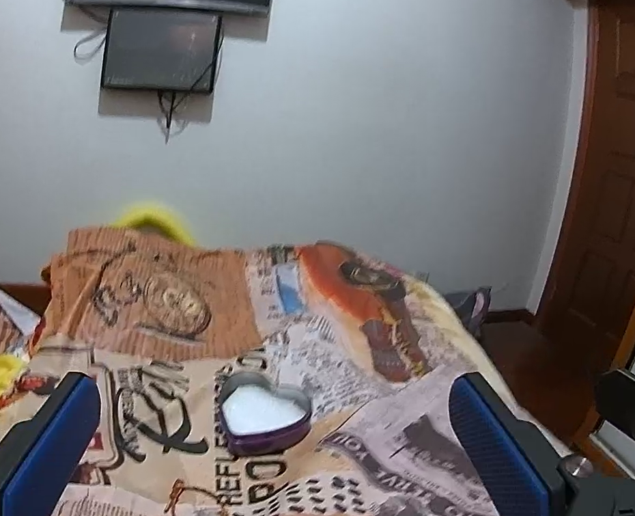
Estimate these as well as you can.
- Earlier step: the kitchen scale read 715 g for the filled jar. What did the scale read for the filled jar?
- The scale read 715 g for the filled jar.
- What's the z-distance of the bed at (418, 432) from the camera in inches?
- 16.7 inches
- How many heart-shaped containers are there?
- One
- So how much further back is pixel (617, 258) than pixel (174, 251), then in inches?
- 33.0 inches
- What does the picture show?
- A heart-shaped purple container with something white inside sits on a bed with a newspaper-print cover, between two blue and black gripper fingers, with a pale wall and a brown door behind.
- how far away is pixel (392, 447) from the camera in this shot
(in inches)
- 15.3 inches
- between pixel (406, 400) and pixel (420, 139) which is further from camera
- pixel (420, 139)
